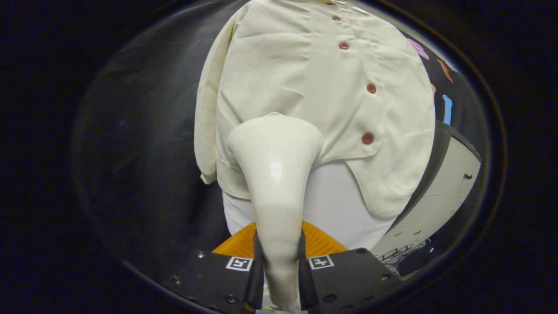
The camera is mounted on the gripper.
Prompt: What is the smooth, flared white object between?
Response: The gripper's jaws

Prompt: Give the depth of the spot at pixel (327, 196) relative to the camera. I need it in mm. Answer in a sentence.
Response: It's roughly 182 mm from the lens.

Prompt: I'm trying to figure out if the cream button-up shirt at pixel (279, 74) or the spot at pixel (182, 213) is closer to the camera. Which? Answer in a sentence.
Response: I'd say the cream button-up shirt at pixel (279, 74).

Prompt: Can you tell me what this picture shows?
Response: A wide-angle view shows a gripper holding a smooth, flared white object in front of a cream button-up shirt with brown buttons, against a dark background.

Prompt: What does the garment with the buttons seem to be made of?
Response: Woven fabric

